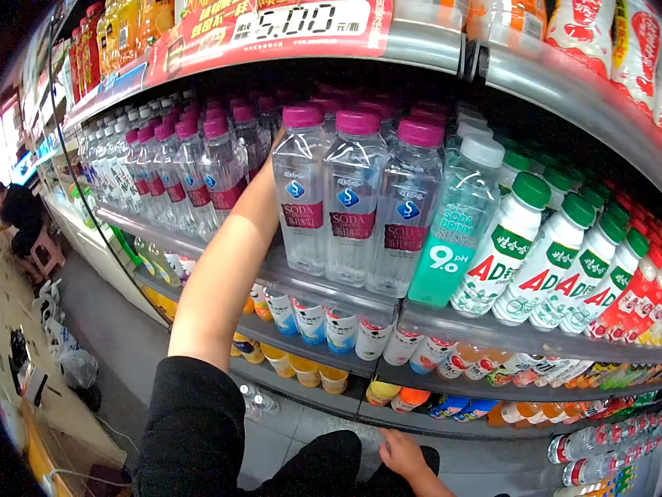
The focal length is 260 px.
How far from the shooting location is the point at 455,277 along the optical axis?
0.263m

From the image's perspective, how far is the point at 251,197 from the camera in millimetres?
285

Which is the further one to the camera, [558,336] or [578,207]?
[558,336]

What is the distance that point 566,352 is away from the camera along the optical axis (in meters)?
0.244

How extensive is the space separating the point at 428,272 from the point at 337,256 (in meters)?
0.116

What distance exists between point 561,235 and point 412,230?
0.532ft

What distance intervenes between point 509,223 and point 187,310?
0.342 meters

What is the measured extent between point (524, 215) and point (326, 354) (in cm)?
51.2

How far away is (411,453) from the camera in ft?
1.269

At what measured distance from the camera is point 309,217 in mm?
274

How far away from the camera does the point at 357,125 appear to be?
7.87 inches

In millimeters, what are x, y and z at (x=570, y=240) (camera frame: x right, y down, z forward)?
(242, -11, 173)

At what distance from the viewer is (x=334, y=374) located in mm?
649

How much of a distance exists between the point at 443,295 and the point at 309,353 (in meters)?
0.403

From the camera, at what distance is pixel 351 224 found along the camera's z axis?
0.258 meters

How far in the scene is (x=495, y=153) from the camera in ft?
0.558

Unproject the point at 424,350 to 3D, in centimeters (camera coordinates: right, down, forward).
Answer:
(18.4, 20.3, 45.5)

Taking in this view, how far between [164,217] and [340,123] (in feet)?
1.262

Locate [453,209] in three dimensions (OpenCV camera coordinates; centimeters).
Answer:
(10.8, -3.5, 20.6)
